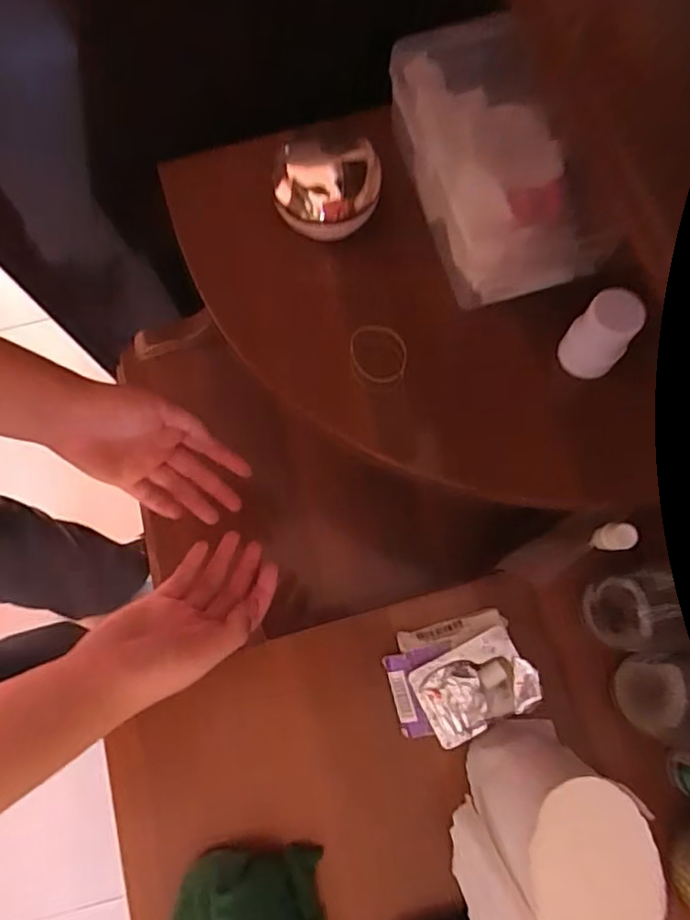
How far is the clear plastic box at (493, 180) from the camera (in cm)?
40.3
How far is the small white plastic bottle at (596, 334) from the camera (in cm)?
37.5
